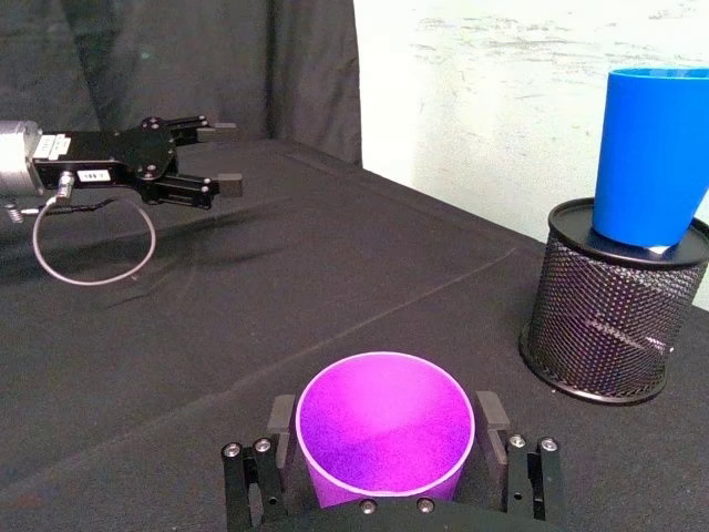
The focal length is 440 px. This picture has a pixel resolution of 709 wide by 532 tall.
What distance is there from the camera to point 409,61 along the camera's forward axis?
3.048 ft

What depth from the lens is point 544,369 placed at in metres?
0.278

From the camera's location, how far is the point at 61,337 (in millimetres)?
328

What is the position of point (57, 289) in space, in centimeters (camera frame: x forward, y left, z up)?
(38.7, 26.5, -2.1)

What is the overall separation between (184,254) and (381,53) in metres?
0.774

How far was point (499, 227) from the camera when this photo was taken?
0.476 meters

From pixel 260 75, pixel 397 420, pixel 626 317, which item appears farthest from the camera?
pixel 260 75

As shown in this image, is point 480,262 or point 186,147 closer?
point 480,262

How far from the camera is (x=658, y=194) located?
210 mm

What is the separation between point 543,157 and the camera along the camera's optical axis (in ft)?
2.361

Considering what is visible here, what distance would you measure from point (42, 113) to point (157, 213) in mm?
298

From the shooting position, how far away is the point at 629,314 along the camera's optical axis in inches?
8.93

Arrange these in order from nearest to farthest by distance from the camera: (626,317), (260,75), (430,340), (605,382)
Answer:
(626,317) < (605,382) < (430,340) < (260,75)

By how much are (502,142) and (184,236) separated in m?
0.578

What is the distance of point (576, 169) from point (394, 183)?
29.9 centimetres

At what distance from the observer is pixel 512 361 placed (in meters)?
0.293

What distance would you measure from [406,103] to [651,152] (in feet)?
2.756

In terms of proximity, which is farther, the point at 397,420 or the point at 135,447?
the point at 135,447

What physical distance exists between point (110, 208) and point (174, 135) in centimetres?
22.4

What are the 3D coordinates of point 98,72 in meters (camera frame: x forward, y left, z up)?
(0.674, 0.399, 0.303)

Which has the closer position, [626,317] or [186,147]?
[626,317]

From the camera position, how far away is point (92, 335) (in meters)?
0.330

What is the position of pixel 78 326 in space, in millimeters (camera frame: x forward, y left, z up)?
(340, 216, -47)
